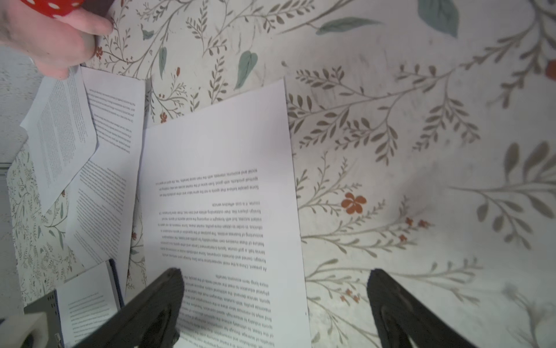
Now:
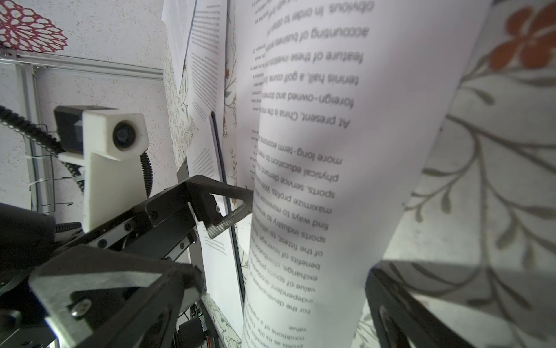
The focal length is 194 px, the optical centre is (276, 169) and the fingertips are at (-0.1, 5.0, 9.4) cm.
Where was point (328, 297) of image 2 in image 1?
out of view
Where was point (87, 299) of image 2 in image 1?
out of view
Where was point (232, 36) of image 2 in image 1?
[140, 212]
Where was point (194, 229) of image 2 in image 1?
out of view
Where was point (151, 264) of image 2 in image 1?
out of view
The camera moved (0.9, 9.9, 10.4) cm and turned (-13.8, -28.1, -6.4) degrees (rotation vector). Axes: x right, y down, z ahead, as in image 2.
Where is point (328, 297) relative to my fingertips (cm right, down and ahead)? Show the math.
Same point in image 1: out of view, so can't triangulate
Depth by eye ~ 9.6 cm
Right of the camera ~ 2.6 cm
Down from the camera ~ 5.9 cm
Offset = (right, down, depth) - fingertips = (2.6, 5.9, 9.6) - (-0.1, 5.0, 9.4) = (2.7, 0.9, 0.2) cm
Between the fingers? maybe
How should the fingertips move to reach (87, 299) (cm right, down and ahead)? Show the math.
Same point in image 1: out of view, so can't triangulate
Depth by eye ~ 10.5 cm
Right of the camera ~ -10.3 cm
Down from the camera ~ 6.6 cm
Offset = (right, down, depth) - fingertips = (-10.3, 6.6, 10.5) - (-0.1, 5.0, 9.4) = (-10.2, 1.6, 1.1) cm
Between the fingers? no
